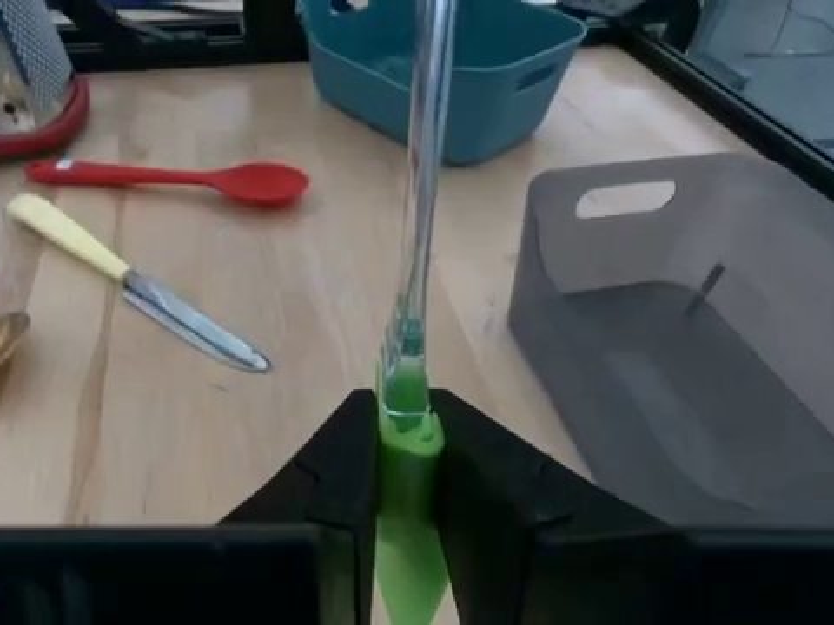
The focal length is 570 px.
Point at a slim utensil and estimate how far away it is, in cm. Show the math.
Position in the image: (264, 184)
Edges: (30, 163), (305, 188)
Span in pixels = √((305 - 30)² + (188 - 163)²) = 276 px
True span ≈ 19.8 cm
Distance from the camera = focal length · true span / span in pixels = 570 · 19.8 / 276 = 40.9 cm
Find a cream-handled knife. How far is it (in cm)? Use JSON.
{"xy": [33, 210], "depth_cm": 35.3}
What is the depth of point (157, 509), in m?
0.233
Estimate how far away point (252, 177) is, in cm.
38.1
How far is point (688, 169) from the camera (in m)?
0.288
